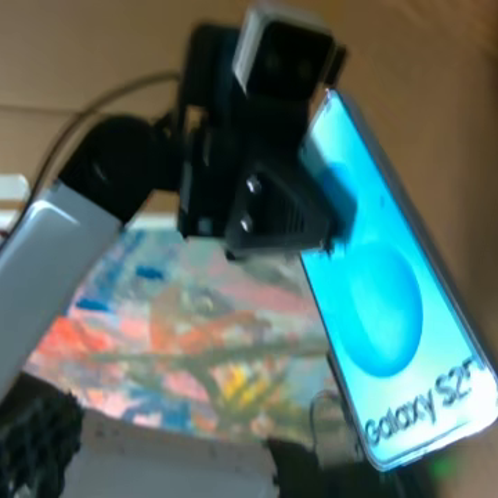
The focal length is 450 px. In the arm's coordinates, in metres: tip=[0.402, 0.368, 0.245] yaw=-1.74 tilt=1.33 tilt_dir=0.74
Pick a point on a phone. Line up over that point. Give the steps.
Phone: pixel (422, 392)
Going straight down, the gripper lands: right of the image
Gap right in the image: about -0.035 m
Gap up in the image: about -0.001 m
Image right, in the arm's axes = (cos(yaw), sin(yaw)) = (cos(-1.74), sin(-1.74)) = (-0.168, -0.986)
Image up, in the arm's axes = (-sin(yaw), cos(yaw)) = (0.986, -0.168)
Move = gap right * image right + gap up * image up = -0.035 * (-0.168, -0.986) + (-0.001) * (0.986, -0.168) = (0.005, 0.035) m
Goal = tip + move = (0.402, 0.368) + (0.005, 0.035) = (0.407, 0.403) m
Length of the move = sqrt(0.005^2 + 0.035^2) = 0.035 m
Lined up to begin with (within 0.02 m)? 0.035 >= 0.02, so no
